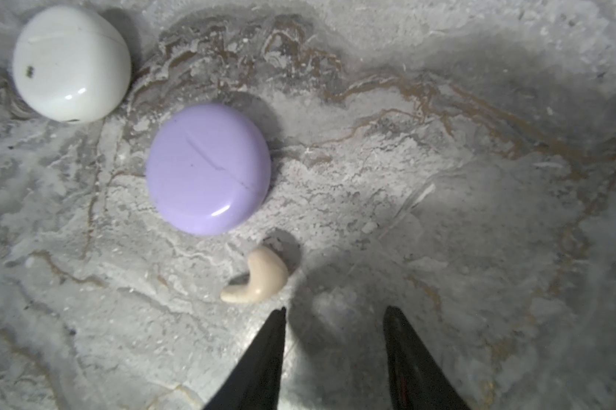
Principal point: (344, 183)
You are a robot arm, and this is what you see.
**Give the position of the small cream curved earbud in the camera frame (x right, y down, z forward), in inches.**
(-1.2, 1.4, 3.9)

